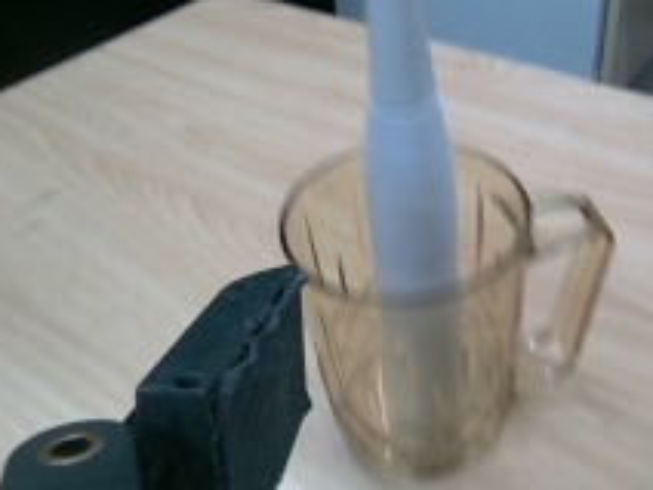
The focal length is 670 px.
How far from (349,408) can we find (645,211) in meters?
0.206

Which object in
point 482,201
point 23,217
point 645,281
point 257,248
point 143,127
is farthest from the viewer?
point 143,127

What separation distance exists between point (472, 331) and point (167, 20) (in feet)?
1.638

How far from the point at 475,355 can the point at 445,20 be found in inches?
57.72

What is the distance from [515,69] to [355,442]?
12.54 inches

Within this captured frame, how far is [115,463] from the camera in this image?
6.7 centimetres

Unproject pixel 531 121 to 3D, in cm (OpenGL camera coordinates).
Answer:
(13.0, 7.8, -41.1)

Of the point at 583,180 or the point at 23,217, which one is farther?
the point at 23,217

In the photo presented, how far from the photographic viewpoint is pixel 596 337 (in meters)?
0.277

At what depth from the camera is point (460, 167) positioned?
22.0 cm

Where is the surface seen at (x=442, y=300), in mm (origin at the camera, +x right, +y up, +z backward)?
(31, -15, -178)

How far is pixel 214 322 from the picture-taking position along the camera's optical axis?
0.086m

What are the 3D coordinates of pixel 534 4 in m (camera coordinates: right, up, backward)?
(0.434, 0.503, -1.360)

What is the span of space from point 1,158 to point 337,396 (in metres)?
0.332

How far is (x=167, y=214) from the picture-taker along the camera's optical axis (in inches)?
15.49

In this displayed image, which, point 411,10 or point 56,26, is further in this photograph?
point 56,26

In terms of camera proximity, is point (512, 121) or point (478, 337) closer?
point (478, 337)

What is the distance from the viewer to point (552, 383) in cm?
26.2

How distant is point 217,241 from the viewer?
36.8 cm

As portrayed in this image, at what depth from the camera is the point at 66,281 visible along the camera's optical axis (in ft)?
1.189

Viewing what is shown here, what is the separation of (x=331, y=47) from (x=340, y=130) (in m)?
0.122

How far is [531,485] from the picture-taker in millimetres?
232

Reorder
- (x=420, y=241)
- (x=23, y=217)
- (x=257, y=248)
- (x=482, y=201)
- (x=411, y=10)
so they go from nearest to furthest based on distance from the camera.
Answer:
(x=411, y=10)
(x=420, y=241)
(x=482, y=201)
(x=257, y=248)
(x=23, y=217)
